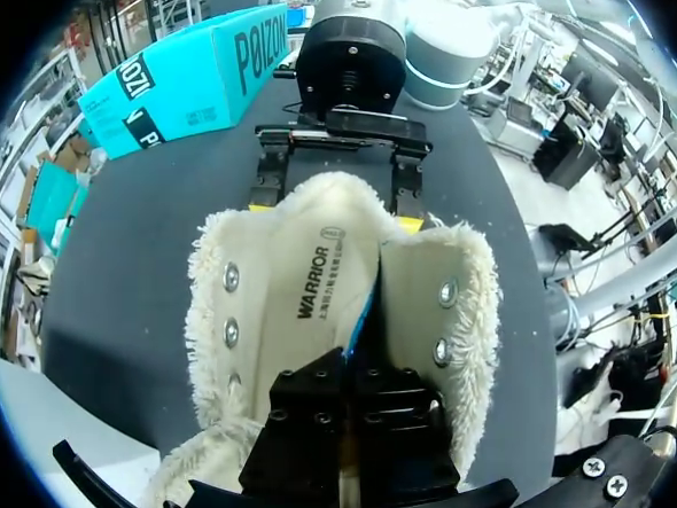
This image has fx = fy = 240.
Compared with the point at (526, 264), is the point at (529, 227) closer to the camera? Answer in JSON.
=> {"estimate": false}
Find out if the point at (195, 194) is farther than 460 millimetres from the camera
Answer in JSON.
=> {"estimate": false}
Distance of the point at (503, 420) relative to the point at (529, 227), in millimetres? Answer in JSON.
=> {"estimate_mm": 1002}
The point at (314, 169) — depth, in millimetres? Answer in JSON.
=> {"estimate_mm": 244}
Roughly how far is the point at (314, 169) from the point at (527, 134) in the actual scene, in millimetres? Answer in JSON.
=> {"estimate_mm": 2044}
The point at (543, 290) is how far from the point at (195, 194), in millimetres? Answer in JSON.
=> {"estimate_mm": 401}
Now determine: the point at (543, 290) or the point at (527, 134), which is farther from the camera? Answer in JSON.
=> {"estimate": "point at (527, 134)"}
